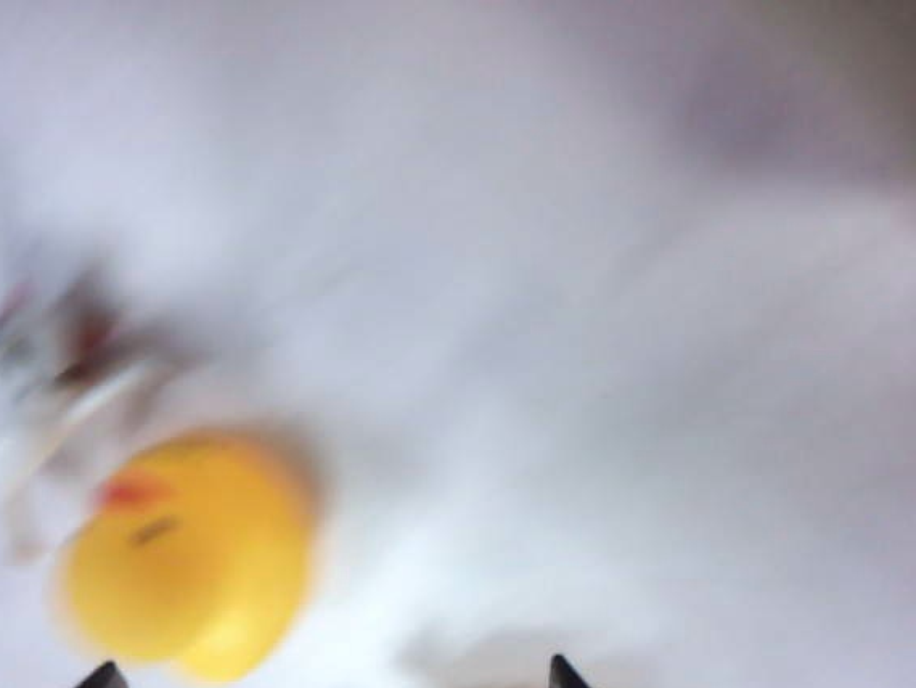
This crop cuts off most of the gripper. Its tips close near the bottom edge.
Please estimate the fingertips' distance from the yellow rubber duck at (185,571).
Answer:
Looks like 39mm.
